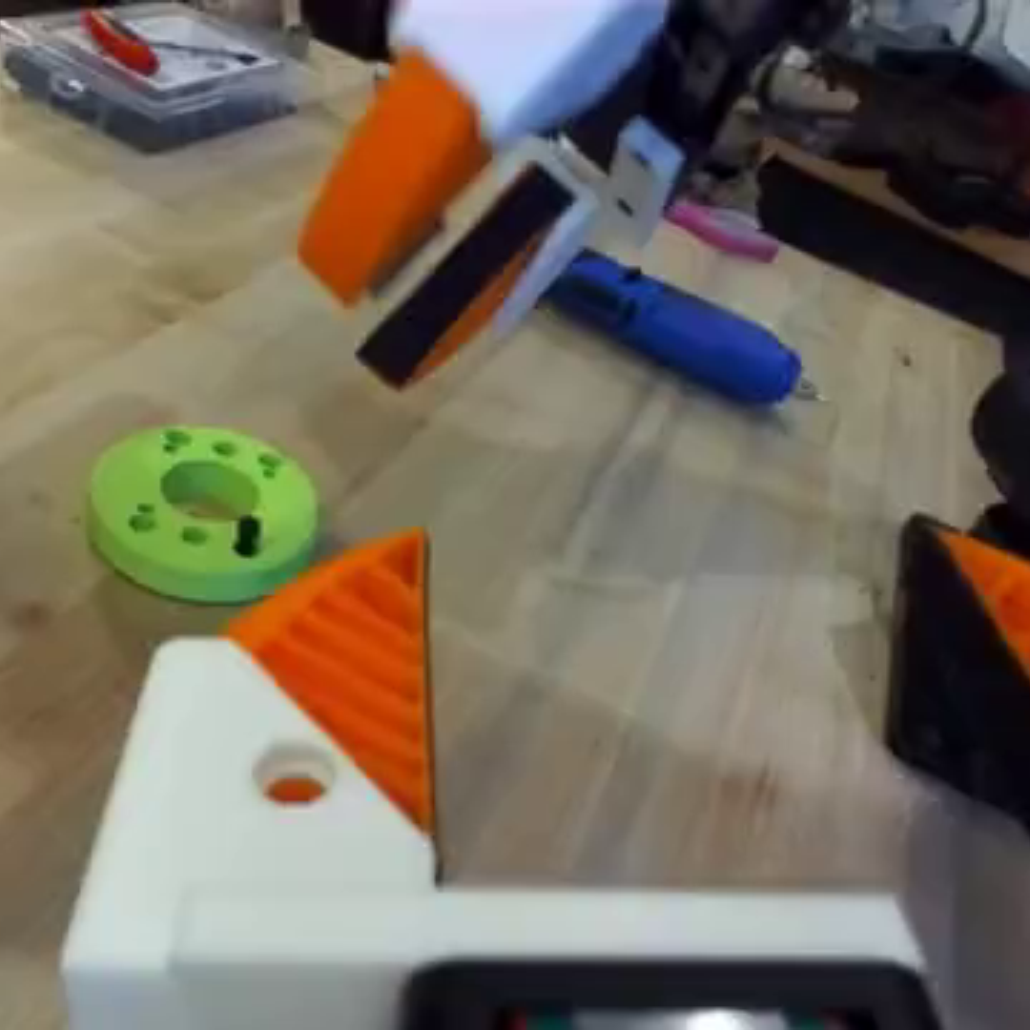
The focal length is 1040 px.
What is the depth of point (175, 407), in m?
0.47
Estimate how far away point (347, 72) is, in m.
0.94
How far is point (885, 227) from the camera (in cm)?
171.7
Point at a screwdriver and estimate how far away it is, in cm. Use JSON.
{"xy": [659, 319], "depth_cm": 62.7}
